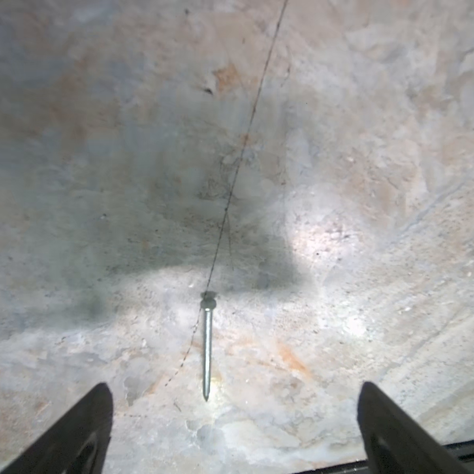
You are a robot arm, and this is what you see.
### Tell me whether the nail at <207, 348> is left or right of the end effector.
Left.

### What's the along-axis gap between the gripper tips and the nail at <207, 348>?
2.9 cm more.

